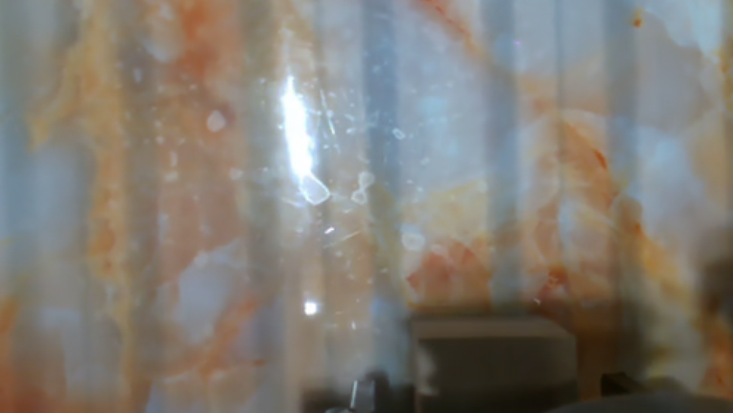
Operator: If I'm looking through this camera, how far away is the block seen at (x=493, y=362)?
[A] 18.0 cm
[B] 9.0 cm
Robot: A
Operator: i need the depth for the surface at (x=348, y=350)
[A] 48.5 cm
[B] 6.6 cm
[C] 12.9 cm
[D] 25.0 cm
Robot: D
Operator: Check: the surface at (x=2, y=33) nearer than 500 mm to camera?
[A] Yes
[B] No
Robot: A
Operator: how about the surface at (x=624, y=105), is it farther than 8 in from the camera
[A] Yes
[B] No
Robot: A
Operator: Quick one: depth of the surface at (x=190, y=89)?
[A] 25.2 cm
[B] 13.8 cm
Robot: A
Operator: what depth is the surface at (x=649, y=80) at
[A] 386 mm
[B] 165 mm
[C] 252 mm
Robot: C
